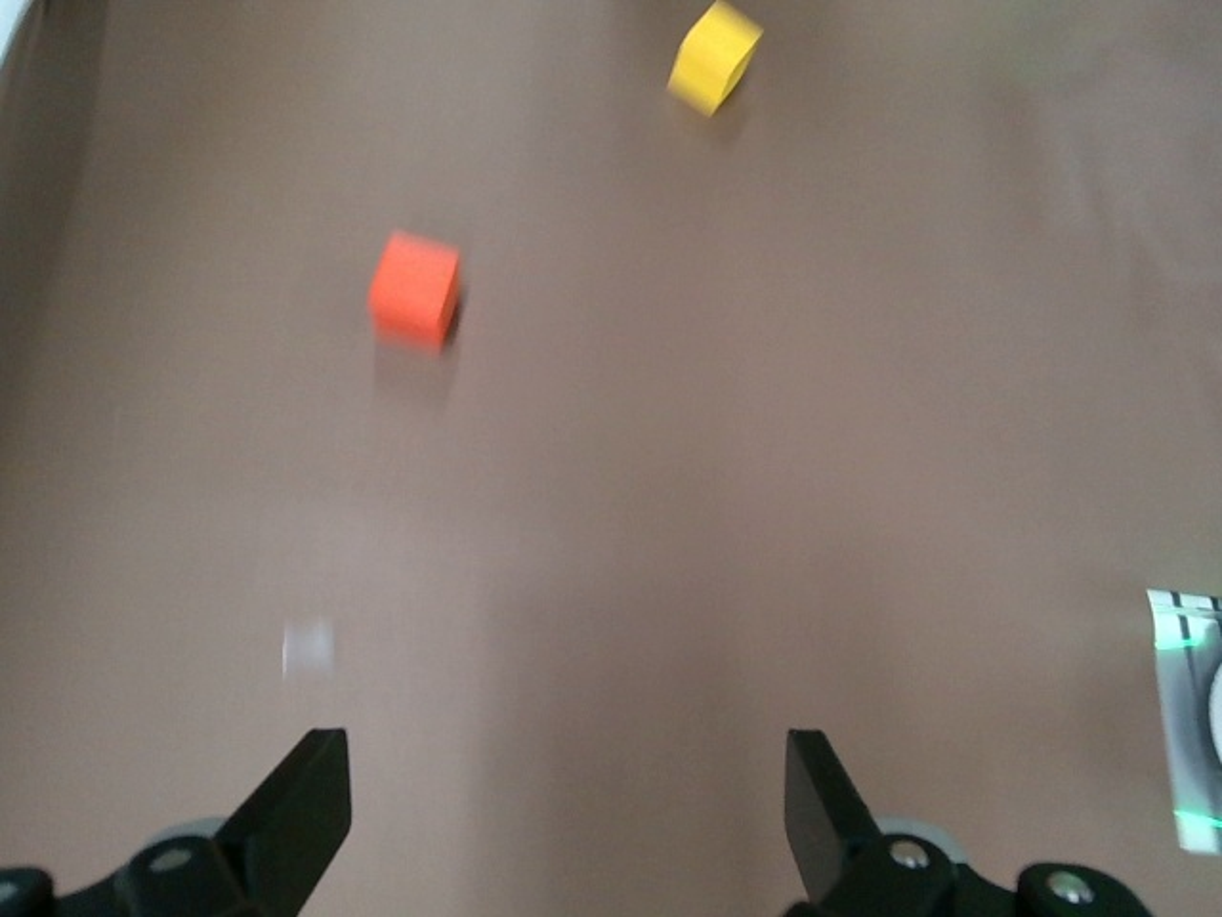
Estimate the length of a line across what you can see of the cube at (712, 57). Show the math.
Physical size ≈ 5.6 cm
Endpoints: (685, 38), (740, 76)
Apparent size = sqrt((740 - 685)^2 + (76 - 38)^2) = 67 px
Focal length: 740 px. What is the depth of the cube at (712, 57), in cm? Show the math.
Depth = focal length * physical size / apparent size = 740 * 5.6 / 67 = 61.9 cm
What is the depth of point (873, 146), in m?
0.68
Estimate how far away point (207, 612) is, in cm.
46.5
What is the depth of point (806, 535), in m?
0.55
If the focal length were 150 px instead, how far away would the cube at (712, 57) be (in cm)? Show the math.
Depth = focal length * physical size / apparent size = 150 * 5.6 / 67 = 12.5 cm
